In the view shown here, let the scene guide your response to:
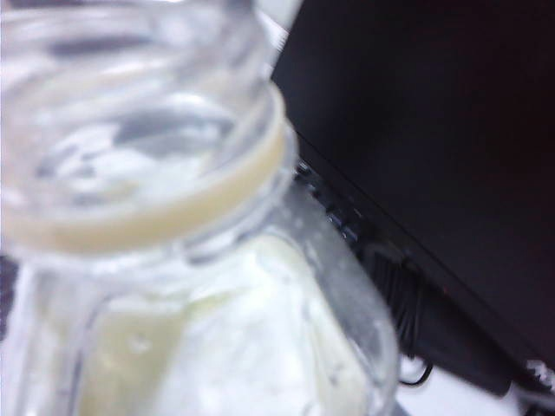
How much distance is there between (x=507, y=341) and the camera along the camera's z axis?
0.252m

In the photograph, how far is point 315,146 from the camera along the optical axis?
11.74 inches

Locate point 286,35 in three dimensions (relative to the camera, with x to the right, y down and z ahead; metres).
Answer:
(0.003, -0.119, 0.273)

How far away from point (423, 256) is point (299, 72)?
155mm

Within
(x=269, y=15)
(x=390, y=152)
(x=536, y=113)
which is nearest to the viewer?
(x=536, y=113)

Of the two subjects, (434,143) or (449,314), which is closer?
(434,143)

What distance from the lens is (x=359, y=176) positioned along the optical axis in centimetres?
28.1

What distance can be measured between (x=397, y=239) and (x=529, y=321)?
3.60 inches

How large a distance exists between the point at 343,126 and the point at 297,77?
1.94 inches

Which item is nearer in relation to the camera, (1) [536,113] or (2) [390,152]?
(1) [536,113]

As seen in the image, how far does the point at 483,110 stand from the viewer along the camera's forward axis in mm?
212

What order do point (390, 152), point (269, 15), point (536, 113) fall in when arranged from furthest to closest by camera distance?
point (269, 15) → point (390, 152) → point (536, 113)

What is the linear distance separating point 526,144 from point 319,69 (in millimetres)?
135

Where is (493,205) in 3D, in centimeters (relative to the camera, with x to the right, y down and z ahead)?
(12.1, -0.1, 22.7)

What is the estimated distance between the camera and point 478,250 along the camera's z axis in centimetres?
24.3

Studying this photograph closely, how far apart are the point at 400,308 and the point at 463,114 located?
0.162m

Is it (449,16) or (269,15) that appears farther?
(269,15)

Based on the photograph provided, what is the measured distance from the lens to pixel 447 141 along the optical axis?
0.756 ft

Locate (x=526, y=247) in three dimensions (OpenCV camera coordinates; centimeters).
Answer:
(13.8, 2.3, 22.4)

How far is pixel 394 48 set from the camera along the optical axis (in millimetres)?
231

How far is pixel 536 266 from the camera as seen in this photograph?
0.224 metres

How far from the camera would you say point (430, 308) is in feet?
1.063

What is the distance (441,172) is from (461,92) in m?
0.048
